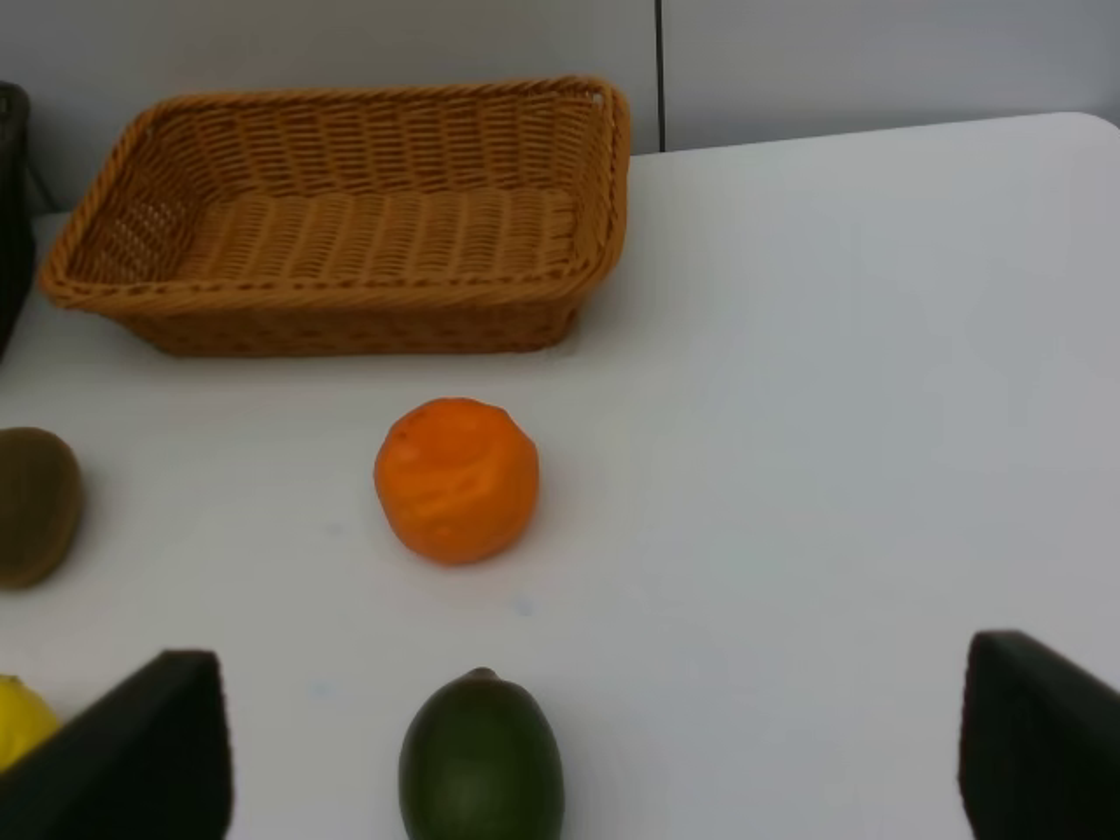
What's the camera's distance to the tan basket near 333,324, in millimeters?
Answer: It's about 534 millimeters away.
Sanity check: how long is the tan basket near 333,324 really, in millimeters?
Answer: I'd say 292 millimeters.
